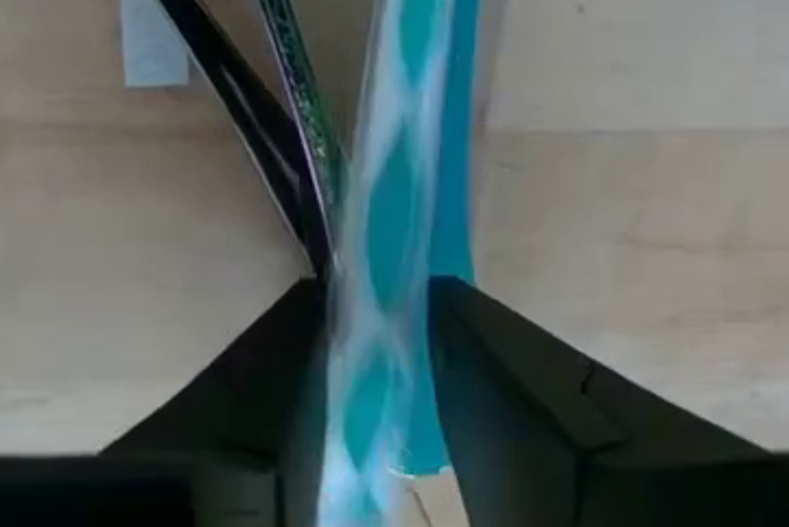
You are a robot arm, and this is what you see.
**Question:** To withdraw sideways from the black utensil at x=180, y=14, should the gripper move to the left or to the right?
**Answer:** Right.

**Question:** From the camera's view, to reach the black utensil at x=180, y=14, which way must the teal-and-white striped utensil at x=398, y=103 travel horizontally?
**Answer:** Left.

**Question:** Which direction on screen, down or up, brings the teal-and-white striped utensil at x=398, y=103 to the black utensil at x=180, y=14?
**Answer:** Up.

